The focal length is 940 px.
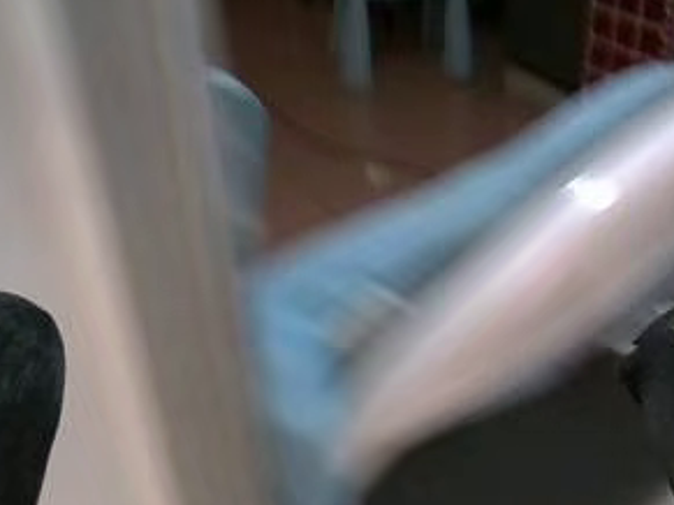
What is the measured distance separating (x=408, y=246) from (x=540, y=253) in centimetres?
12.6

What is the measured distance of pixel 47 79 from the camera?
240mm

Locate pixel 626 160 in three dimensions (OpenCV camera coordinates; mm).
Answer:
(94, -30, 314)

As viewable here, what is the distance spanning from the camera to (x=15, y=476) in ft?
0.275

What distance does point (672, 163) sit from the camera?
1.033 feet

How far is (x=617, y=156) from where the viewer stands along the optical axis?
1.034 feet

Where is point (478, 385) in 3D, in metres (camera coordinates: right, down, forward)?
(0.050, 0.048, 0.339)

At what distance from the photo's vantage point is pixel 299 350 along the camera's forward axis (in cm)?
38.4

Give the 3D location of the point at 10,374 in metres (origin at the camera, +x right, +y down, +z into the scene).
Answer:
(-0.029, 0.011, 0.083)

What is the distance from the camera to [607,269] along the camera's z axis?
12.81 inches

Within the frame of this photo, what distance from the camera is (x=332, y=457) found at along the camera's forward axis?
1.154 feet

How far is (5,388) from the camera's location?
0.081 m

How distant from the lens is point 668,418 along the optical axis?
98 millimetres
